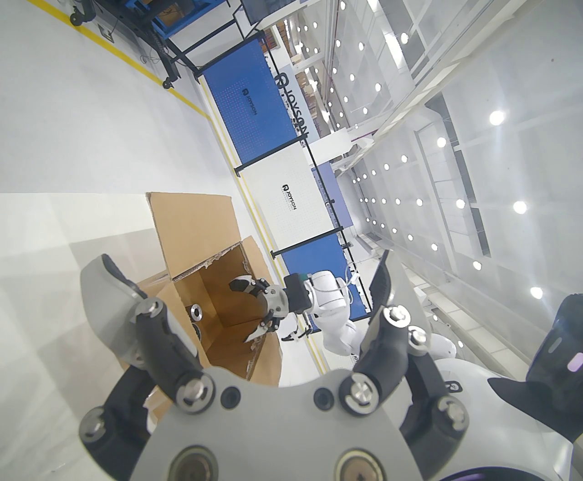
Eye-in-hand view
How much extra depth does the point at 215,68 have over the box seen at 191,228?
The depth gap between the box seen at 191,228 and the farther point at 215,68 is 2.57 metres.
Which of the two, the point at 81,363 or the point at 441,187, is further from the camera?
Comparing the point at 81,363 with the point at 441,187, the object at greater depth is the point at 441,187.
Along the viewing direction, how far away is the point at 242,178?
In this image, the depth of the point at 242,178 is roughly 3.19 metres.
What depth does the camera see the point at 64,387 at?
The point at 64,387 lies at roughly 0.25 metres from the camera.
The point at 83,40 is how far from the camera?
Measured from the camera, the point at 83,40 is 1.28 metres away.
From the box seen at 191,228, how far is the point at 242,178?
The point at 242,178 lies at a distance from the box seen at 191,228 of about 3.01 metres.
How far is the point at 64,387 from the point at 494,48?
The point at 64,387 and the point at 494,48 are 5.77 metres apart.
